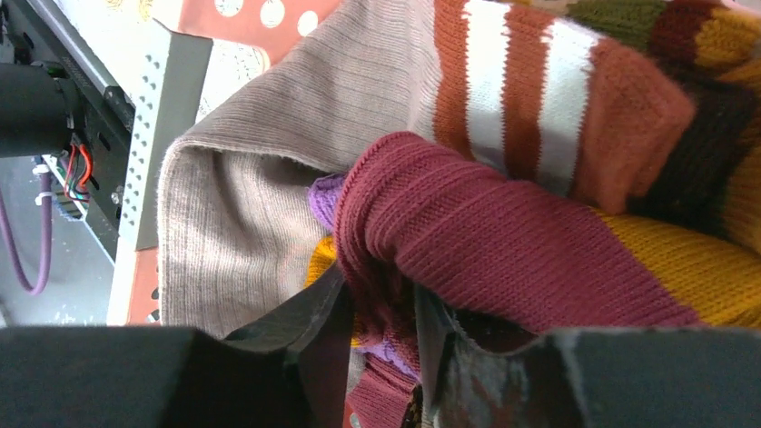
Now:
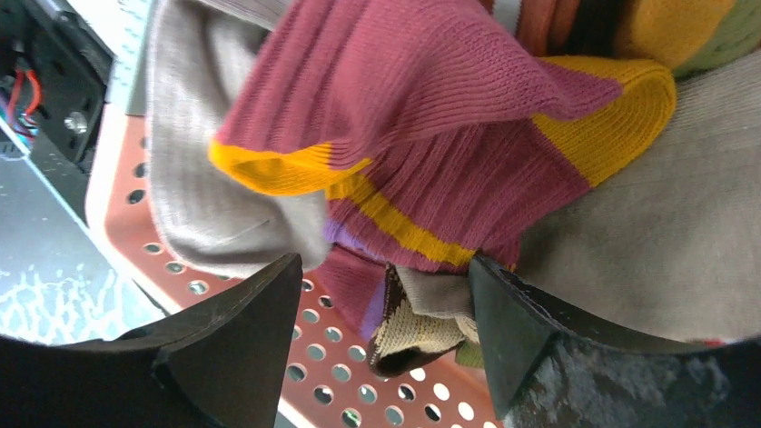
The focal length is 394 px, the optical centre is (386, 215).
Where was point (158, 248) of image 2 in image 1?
hidden
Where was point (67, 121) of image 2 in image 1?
[113, 196]
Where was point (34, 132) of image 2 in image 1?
[87, 198]
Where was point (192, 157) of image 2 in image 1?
[209, 286]
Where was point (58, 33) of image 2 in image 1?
[107, 109]
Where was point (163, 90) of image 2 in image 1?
[174, 234]
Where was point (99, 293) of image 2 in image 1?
hidden
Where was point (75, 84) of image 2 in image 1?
[119, 158]
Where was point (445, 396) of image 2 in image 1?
out of view
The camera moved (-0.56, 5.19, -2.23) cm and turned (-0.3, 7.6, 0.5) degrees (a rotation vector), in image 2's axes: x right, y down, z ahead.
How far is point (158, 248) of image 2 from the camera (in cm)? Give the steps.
Match in image 1: hidden, so can't triangulate
Depth by eye ≈ 18.4 cm
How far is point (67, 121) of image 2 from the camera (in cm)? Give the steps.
Match in image 1: (113, 196)
Lens distortion: small
With the camera's turn undone = (113, 196) rotated by (0.3, -7.6, -0.5) degrees = (27, 195)
Shift in y = 195 - 121 = 74 px
Pixels from centre = 195 - 215 = -20 px
Depth = (focal length * move down - pixels from centre * move ahead) / shift = (394 * 5.19 - (-20) * (-2.23)) / 74 = (2044.86 - 44.6) / 74 = 2000.26 / 74 = 27.0 cm
